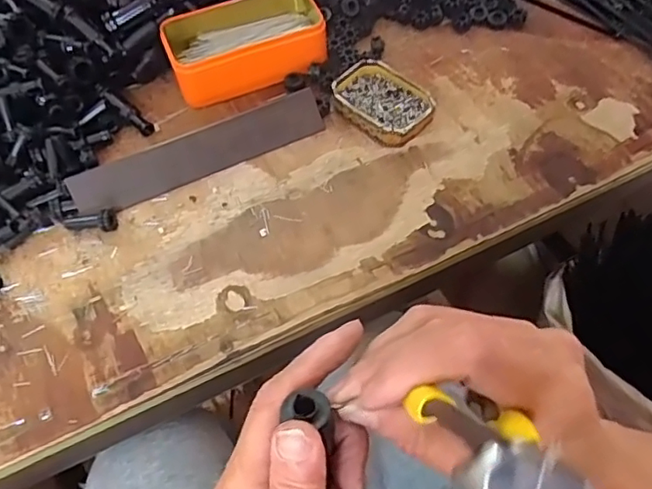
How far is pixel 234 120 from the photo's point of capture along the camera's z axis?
0.50m

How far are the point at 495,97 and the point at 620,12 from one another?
15.4 centimetres

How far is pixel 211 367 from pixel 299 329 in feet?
0.22

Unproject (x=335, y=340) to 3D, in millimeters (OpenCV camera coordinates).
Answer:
(4, 40, 243)

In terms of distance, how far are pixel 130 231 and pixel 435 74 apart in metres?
0.31

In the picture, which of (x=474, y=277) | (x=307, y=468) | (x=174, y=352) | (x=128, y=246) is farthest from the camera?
(x=474, y=277)

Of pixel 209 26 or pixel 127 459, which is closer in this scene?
pixel 127 459

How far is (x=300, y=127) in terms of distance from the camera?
514 millimetres

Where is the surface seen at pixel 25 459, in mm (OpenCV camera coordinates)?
(-197, 141, 387)

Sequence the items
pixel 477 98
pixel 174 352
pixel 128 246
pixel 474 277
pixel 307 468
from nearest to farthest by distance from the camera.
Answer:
pixel 307 468, pixel 174 352, pixel 128 246, pixel 477 98, pixel 474 277

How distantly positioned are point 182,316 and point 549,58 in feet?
1.34

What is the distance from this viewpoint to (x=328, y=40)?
0.56m

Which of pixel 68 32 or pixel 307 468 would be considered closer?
pixel 307 468

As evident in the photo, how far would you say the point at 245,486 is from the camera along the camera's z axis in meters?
0.22

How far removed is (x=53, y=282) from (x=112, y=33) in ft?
0.75

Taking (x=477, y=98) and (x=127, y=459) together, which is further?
(x=477, y=98)

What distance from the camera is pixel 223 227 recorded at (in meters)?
0.47

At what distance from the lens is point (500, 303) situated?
1200mm

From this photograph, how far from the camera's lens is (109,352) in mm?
419

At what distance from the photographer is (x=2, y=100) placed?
0.49 meters

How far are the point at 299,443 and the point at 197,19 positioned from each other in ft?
1.52

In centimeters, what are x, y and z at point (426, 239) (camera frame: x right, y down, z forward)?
(7.9, -0.4, 45.4)

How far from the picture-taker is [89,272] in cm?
45.6
